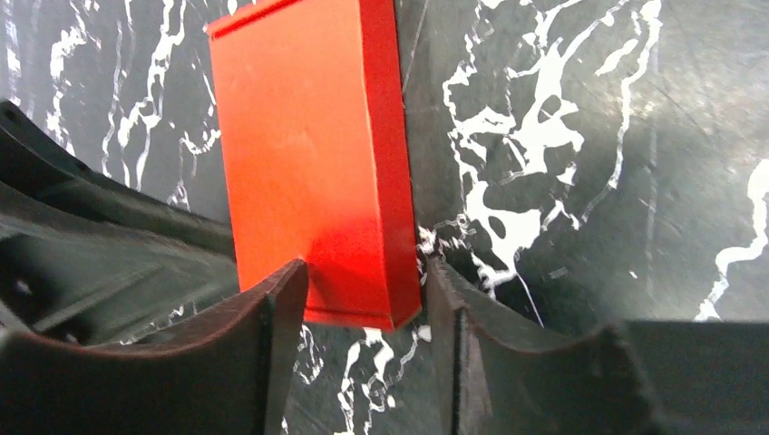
What left-right shift would put the TCP in line with the red box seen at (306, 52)? Use mm. Leave out the unit. Use signs: + is right. -20
Along the approach vector, what's the offset from the TCP to the red box? Use mm. Leave out the unit. 56
